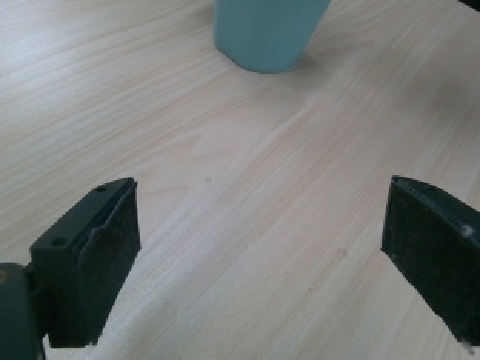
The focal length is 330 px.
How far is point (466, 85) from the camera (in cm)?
30.1
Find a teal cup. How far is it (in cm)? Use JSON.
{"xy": [266, 20], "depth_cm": 21.3}
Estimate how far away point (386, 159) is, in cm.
22.9
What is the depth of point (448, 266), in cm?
7.2
